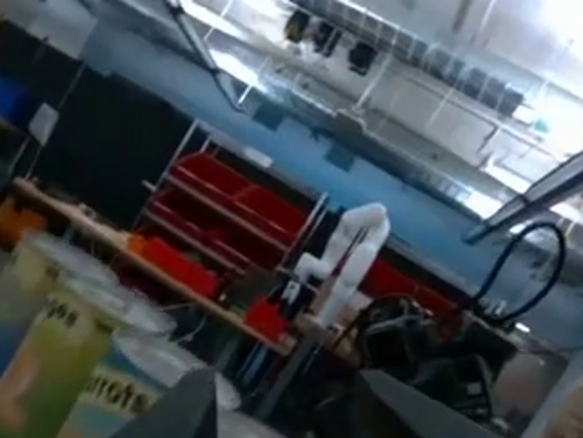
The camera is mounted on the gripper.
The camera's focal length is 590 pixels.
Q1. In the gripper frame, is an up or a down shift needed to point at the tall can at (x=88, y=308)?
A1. Down.

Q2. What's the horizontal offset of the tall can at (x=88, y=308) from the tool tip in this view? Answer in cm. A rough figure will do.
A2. 9 centimetres to the left.

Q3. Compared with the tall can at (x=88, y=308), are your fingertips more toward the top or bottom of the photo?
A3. Bottom.

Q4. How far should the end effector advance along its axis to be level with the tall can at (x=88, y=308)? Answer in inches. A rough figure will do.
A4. 7 inches.

